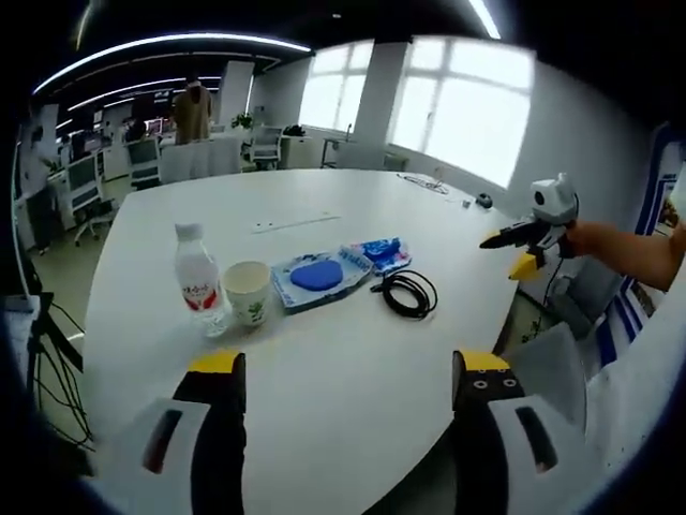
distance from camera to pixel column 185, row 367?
Around 22 centimetres.
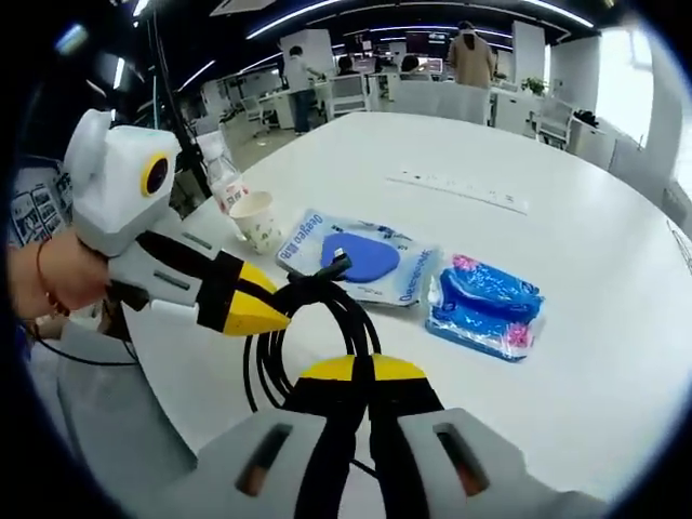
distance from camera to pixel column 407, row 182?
Around 44 centimetres.
